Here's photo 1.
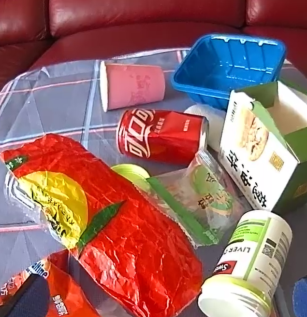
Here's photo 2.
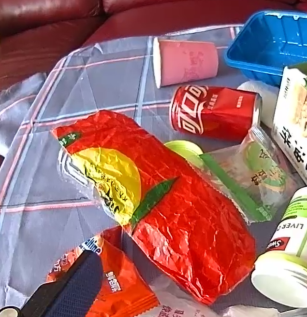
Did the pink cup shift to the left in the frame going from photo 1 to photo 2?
no

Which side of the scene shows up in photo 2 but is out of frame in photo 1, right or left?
left

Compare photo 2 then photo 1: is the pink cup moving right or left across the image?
left

